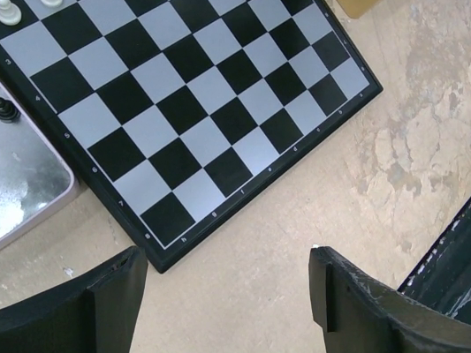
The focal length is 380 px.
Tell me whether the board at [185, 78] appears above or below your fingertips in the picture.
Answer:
The board at [185, 78] appears above the fingertips in the picture.
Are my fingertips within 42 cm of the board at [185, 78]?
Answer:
yes
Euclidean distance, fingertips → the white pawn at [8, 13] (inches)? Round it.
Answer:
I estimate 10 in.
